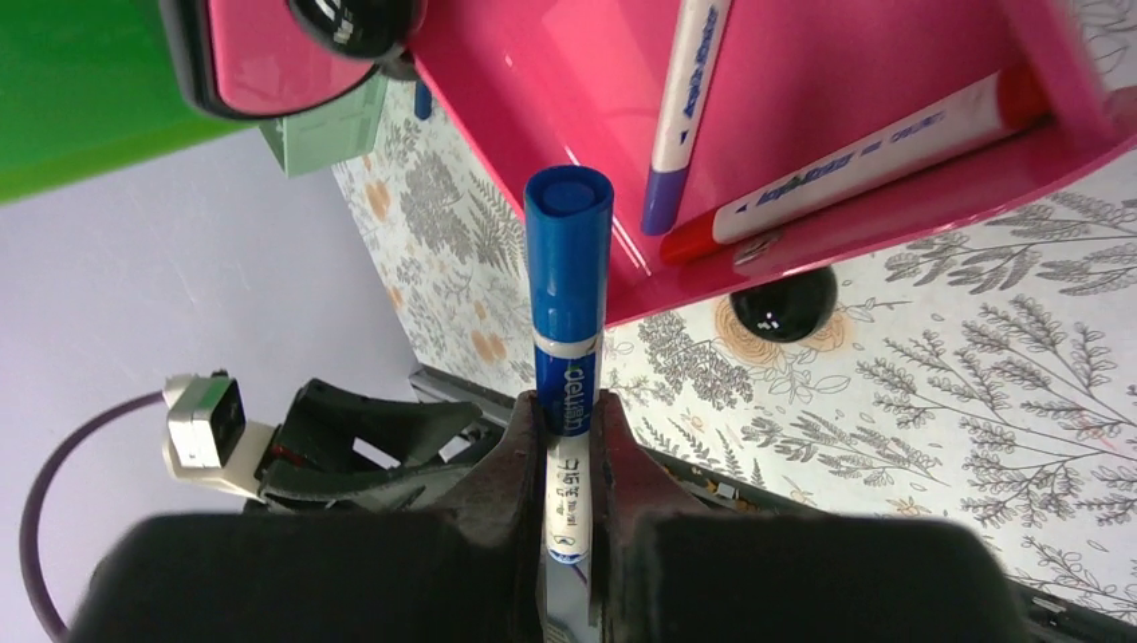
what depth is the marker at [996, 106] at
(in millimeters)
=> 113 millimeters
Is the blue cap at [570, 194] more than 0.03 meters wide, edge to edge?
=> no
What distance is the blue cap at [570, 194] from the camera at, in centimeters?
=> 9.1 centimeters
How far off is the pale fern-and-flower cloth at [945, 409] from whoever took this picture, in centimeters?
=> 22.9 centimeters
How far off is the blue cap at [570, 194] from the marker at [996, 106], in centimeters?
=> 9.0 centimeters
